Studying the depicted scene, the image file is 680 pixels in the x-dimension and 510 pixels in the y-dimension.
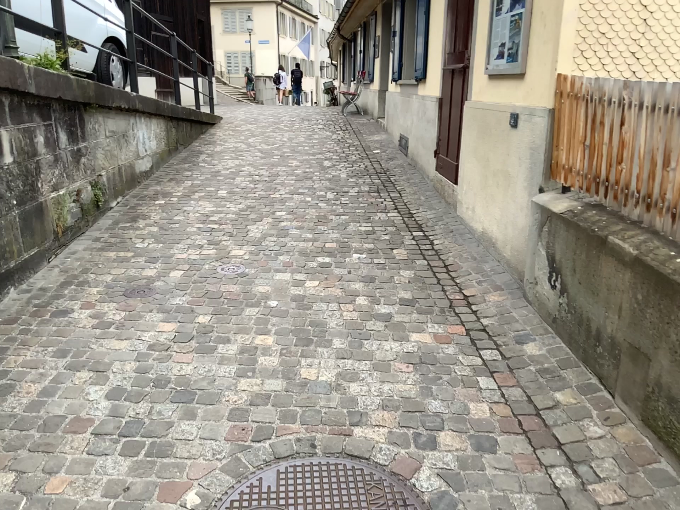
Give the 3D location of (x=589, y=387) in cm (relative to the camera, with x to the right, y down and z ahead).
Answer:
(111, 58, 245)

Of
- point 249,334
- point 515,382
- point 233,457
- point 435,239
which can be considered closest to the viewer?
point 233,457

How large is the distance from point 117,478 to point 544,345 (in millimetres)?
2014

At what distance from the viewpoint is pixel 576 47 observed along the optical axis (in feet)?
9.41

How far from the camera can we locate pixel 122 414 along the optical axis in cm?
225

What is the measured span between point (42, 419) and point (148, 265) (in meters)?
1.69

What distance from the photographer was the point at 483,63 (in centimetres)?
414

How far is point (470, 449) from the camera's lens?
2.12 m

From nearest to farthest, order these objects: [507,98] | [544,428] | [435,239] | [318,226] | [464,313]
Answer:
[544,428]
[464,313]
[507,98]
[435,239]
[318,226]

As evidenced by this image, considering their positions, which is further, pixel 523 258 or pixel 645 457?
pixel 523 258

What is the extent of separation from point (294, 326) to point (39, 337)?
4.18ft

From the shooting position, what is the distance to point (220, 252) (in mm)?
4059

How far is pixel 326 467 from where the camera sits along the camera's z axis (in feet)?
6.57

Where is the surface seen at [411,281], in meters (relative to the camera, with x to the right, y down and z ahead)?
(0.50, 0.17, 3.65)

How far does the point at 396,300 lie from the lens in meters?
3.38

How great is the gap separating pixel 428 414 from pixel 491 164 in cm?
217

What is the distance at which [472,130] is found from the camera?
173 inches

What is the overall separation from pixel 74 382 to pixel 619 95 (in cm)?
261

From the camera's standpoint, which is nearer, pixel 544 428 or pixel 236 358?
pixel 544 428

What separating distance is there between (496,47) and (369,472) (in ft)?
10.1

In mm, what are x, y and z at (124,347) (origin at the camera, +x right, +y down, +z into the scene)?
(-1015, 449, 2738)

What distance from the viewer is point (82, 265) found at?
12.3ft

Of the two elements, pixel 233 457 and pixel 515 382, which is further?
pixel 515 382
